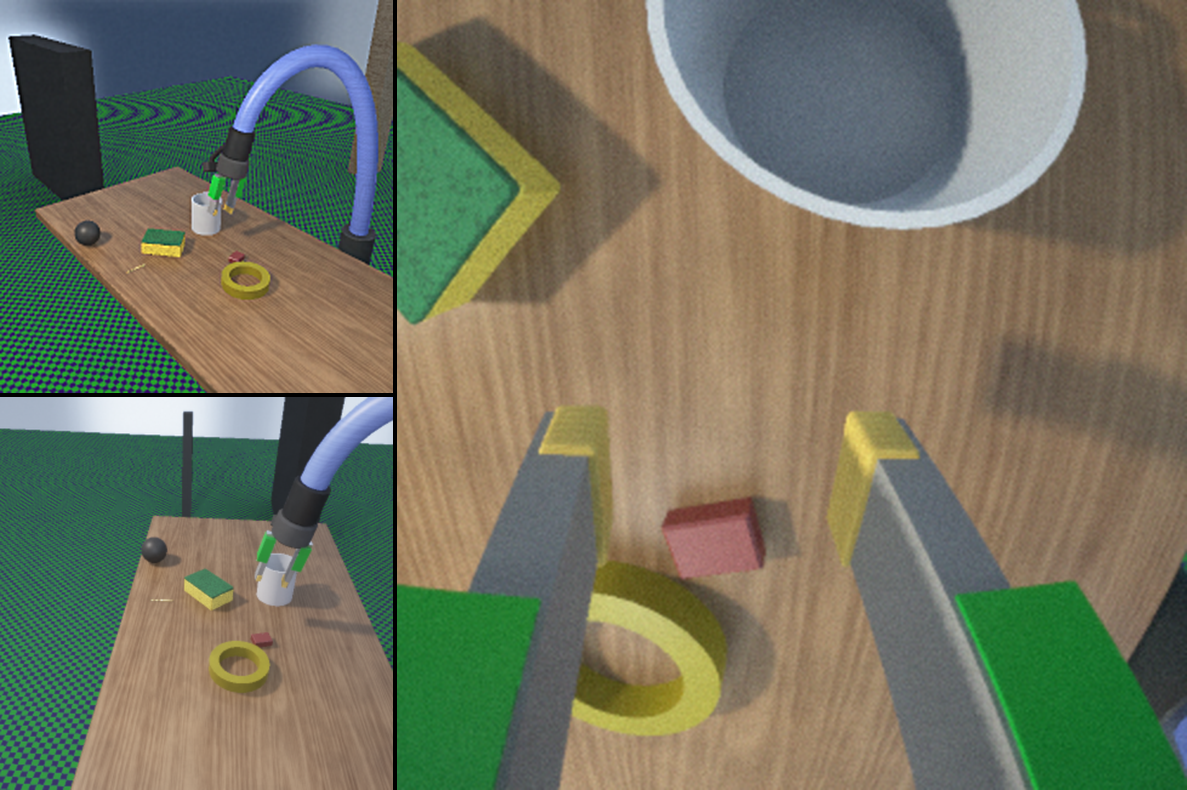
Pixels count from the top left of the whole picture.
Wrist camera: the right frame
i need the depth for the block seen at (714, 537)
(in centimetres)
about 20.7 cm

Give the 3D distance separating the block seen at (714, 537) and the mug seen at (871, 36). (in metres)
about 0.193 m

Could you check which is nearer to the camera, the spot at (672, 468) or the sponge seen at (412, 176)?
the sponge seen at (412, 176)

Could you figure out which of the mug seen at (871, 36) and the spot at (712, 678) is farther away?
the spot at (712, 678)

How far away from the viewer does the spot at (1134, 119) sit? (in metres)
about 0.161 m

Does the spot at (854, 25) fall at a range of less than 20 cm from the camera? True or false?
true

